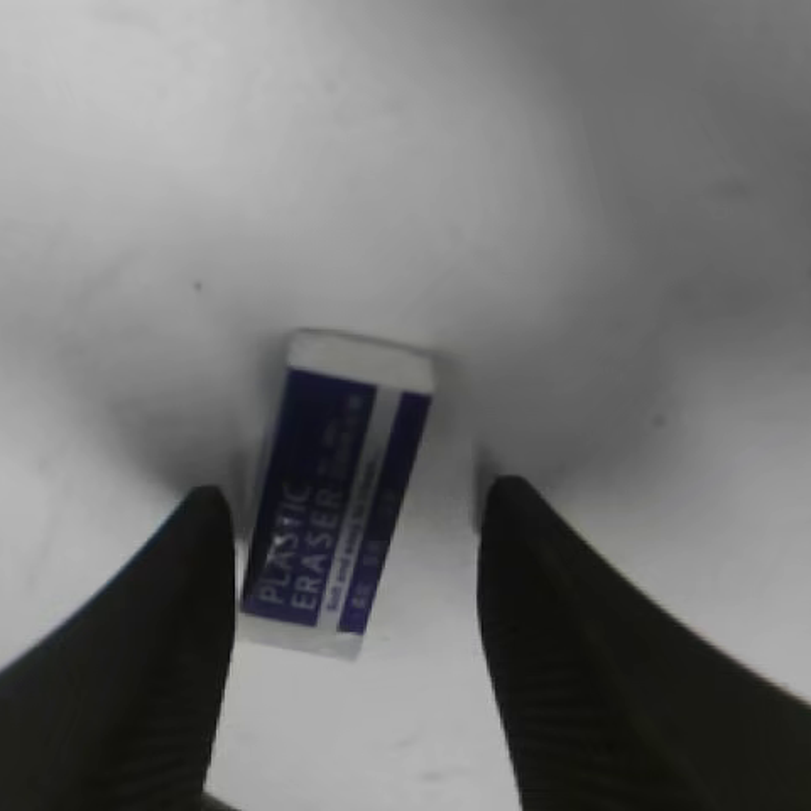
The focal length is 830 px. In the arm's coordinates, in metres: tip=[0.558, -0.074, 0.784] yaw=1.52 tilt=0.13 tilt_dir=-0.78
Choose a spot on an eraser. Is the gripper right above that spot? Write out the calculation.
Eraser: pixel (338, 514)
Going straight down, the gripper lands at: (359, 549)
Error right in the image ≈ -0.003 m
Error up in the image ≈ 0.010 m
Image right, in the arm's axes = (cos(yaw), sin(yaw)) = (cos(1.52), sin(1.52)) = (0.051, 0.999)
Image up, in the arm's axes = (-sin(yaw), cos(yaw)) = (-0.999, 0.051)
Move = error right × image right + error up × image up = -0.003 × (0.051, 0.999) + 0.010 × (-0.999, 0.051) = (-0.010, -0.002) m
New position = tip + move = (0.558, -0.074) + (-0.010, -0.002) = (0.548, -0.076) m
Distance to move = √((-0.010)² + (-0.002)²) = 0.010 m
Lined up (within 0.02 m)? 0.010 < 0.02, so yes
